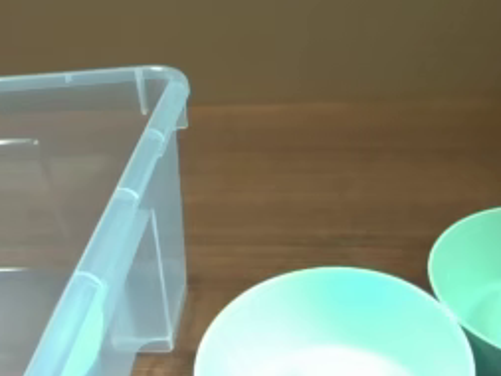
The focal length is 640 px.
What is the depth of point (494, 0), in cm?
57.8
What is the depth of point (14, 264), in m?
0.42
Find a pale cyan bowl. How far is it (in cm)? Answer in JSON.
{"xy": [335, 365], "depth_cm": 32.5}
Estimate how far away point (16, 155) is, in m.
0.38
